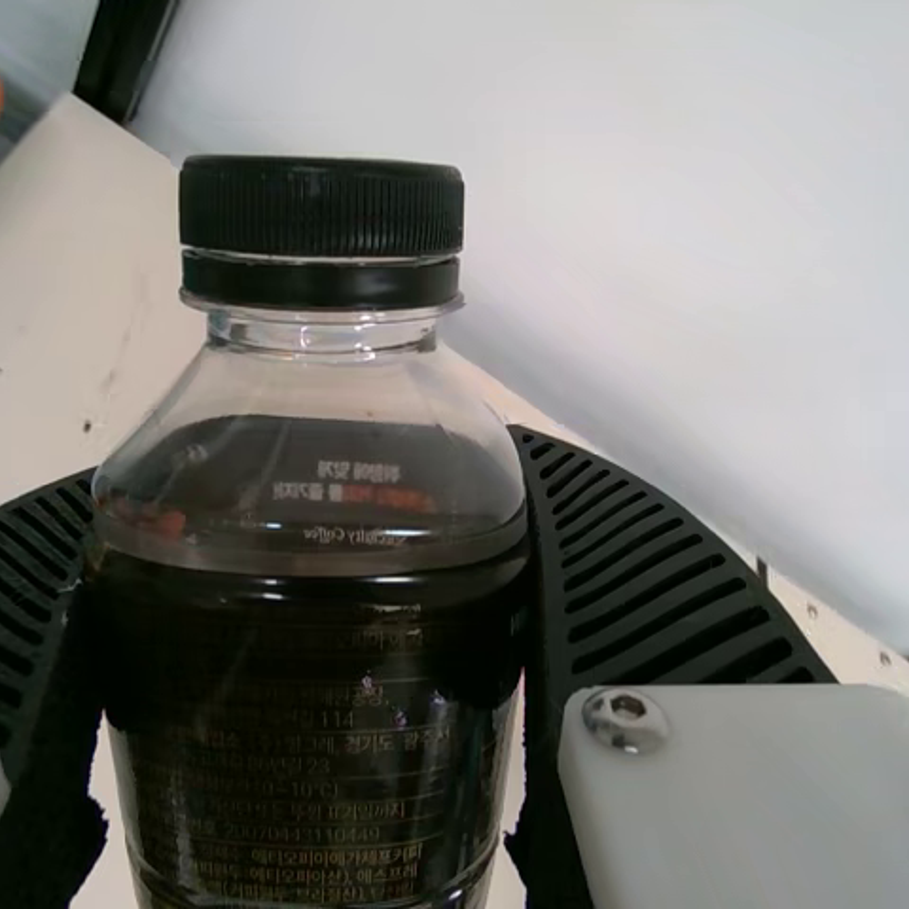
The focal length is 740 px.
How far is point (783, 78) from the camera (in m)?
0.450
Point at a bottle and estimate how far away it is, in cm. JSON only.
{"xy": [303, 597], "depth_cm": 8.2}
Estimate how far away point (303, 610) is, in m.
0.082
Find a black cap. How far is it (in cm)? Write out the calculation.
Pixel: (292, 209)
Opposite edges: (181, 229), (461, 237)
Span in pixels = √((461 − 181)² + (237 − 229)²) = 280 px
True span ≈ 3.6 cm
Depth = focal length × true span / span in pixels = 740 × 3.6 / 280 = 9.5 cm
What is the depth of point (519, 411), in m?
0.672
